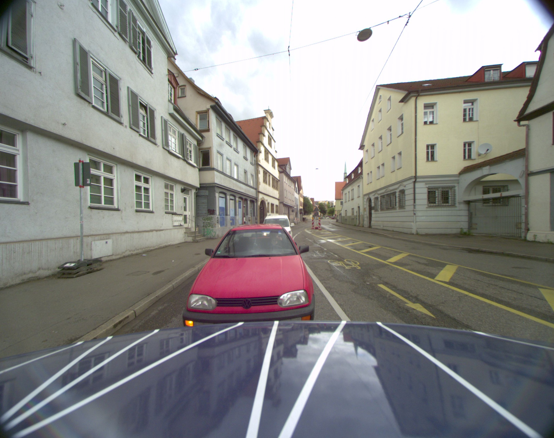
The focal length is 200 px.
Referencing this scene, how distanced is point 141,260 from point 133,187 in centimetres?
304

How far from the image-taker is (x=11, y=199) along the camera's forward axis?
4.50m

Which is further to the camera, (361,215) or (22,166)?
(361,215)

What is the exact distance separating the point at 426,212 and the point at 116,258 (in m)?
19.2

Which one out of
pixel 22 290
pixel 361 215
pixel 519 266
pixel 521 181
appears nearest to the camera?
pixel 22 290

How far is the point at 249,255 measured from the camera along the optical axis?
13.9ft

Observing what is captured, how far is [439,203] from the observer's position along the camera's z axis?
609 inches

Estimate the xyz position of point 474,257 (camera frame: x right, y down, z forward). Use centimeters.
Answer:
(802, 158, 809)

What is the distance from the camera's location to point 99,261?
6.27m

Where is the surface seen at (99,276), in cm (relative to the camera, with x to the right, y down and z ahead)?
(-497, 160, 554)

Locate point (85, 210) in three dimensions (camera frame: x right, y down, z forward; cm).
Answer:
(-582, -24, 603)

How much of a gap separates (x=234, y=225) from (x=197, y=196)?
445 centimetres

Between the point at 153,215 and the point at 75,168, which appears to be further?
the point at 153,215

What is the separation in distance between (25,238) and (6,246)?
1.09 feet

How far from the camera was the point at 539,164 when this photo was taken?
10136mm

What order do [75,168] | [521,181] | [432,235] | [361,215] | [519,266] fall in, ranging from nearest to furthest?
[75,168]
[519,266]
[521,181]
[432,235]
[361,215]

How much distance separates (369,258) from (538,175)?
10.5 m

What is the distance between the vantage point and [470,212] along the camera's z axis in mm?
14785

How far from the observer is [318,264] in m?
7.01

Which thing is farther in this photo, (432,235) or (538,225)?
(432,235)

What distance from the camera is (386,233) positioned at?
58.0ft

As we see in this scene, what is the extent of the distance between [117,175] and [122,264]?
321 cm

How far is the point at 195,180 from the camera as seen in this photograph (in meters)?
13.1
